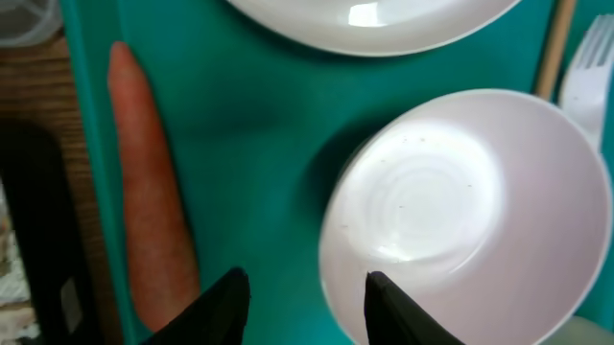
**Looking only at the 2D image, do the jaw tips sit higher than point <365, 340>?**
yes

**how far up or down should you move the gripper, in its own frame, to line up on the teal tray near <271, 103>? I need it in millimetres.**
37 millimetres up

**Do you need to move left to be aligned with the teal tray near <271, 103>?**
yes

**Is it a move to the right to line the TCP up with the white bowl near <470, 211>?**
yes

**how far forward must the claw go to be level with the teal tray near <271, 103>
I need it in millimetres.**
76 millimetres

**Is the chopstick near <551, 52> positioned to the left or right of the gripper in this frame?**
right

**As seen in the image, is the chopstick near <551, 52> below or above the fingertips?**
above

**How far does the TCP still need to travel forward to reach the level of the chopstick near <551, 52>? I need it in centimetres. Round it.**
9 centimetres

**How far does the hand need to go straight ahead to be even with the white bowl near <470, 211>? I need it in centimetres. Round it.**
7 centimetres

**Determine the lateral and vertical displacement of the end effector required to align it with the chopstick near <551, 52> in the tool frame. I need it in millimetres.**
120 millimetres right and 59 millimetres up

